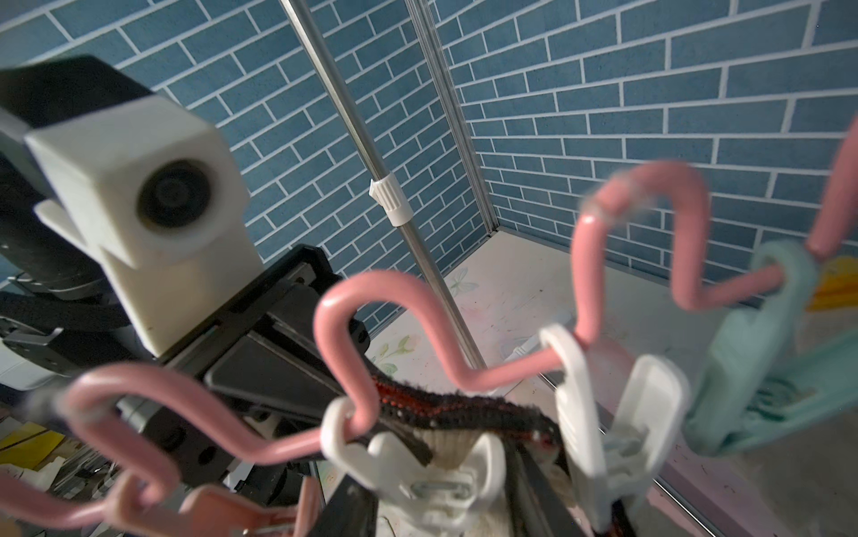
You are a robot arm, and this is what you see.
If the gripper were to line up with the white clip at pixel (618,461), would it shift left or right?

Right.

